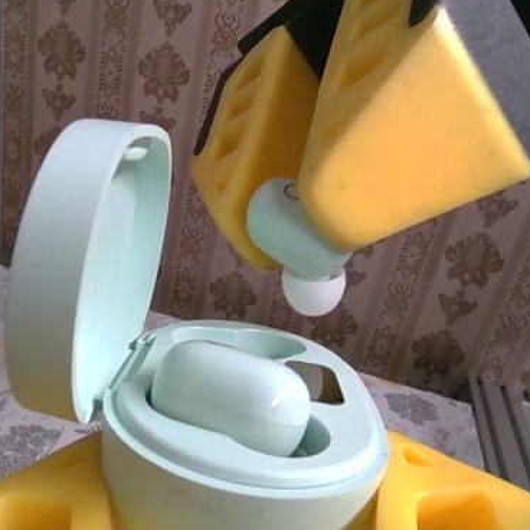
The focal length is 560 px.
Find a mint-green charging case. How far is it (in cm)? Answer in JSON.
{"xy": [241, 491], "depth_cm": 5.9}
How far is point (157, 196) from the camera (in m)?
0.104
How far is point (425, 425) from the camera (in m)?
0.624
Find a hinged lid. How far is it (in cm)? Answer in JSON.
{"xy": [75, 275], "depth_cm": 5.7}
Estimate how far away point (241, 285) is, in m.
0.771
